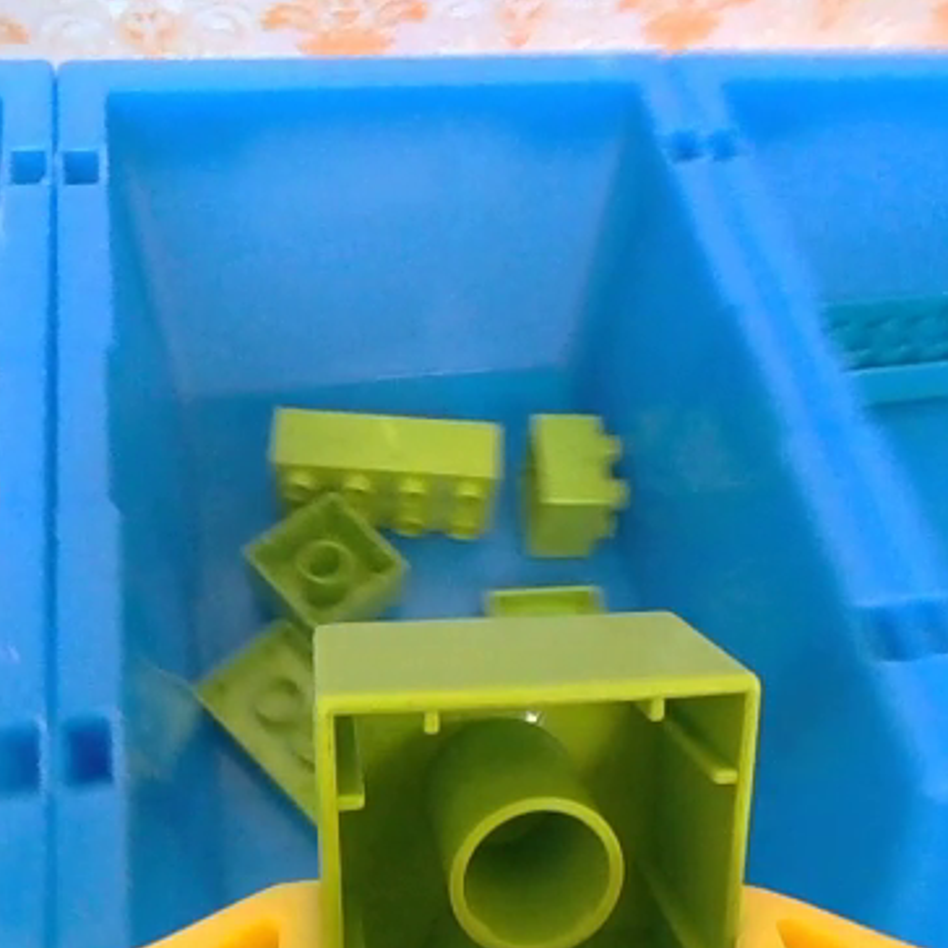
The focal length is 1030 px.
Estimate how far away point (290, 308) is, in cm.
30.1
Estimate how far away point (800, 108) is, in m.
0.28
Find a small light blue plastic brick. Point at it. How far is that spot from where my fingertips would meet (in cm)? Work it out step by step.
Where the fingertips would meet: at (526, 946), depth ≈ 9.4 cm
Small light blue plastic brick: at (918, 345), depth ≈ 35.5 cm
Ahead = object depth − fingertip depth = 35.5 − 9.4 = 26.1 cm
Right of the fingertips ≈ 14.0 cm
Down from the fingertips ≈ -11.2 cm
Total distance = √(ahead² + right² + down²) = √(26.1² + 14.0² + (-11.2)²) = 31.7 cm
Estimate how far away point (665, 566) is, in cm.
28.6
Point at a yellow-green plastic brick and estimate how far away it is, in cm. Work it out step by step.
Position in the image: (418, 475)
Opposite edges: (271, 465), (497, 481)
Span in pixels = √((497 − 271)² + (481 − 465)²) = 227 px
True span ≈ 6.3 cm
Distance from the camera = focal length × true span / span in pixels = 1030 × 6.3 / 227 = 28.6 cm
